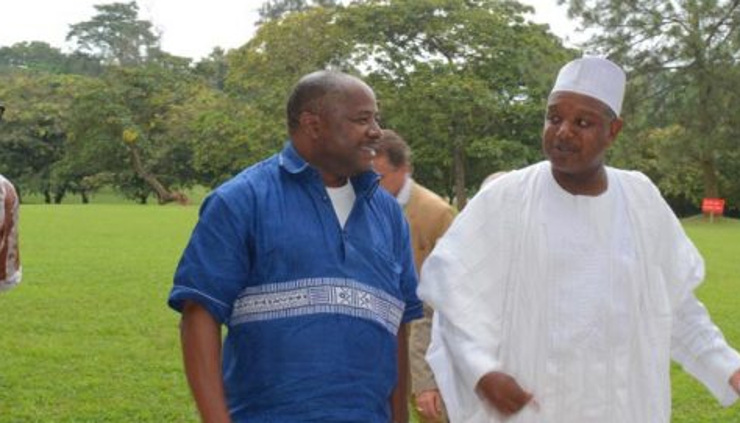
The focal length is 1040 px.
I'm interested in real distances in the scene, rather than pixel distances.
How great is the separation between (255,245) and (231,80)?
126 feet

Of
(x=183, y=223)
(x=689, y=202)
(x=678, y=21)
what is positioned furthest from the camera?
(x=689, y=202)

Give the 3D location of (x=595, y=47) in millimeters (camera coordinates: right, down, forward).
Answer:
(8345, -6070, 38352)

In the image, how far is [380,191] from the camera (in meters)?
3.23

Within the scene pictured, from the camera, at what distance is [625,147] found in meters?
37.3

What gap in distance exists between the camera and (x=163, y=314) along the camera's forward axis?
12.6 metres

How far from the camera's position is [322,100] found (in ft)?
9.78

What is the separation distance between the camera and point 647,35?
3834 centimetres

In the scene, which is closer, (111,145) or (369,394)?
(369,394)

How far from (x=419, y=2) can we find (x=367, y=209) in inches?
1342

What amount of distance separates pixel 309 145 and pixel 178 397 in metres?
5.65

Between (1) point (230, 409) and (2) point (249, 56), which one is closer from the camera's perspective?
(1) point (230, 409)

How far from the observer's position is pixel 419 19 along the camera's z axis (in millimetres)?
36298

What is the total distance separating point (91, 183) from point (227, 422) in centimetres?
5303

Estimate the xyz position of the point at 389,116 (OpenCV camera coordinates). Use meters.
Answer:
(0.68, -3.30, 36.29)

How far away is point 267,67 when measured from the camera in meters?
39.5

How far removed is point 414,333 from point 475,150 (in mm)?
30774

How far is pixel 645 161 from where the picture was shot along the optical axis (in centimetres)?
4281

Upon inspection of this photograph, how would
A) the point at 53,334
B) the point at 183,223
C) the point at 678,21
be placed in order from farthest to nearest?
the point at 678,21
the point at 183,223
the point at 53,334

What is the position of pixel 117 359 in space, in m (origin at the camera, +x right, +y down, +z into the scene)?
(-2.33, 1.38, 9.81)

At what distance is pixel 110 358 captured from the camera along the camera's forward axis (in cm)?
985

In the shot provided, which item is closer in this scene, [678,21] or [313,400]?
[313,400]

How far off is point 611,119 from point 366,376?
1160 mm
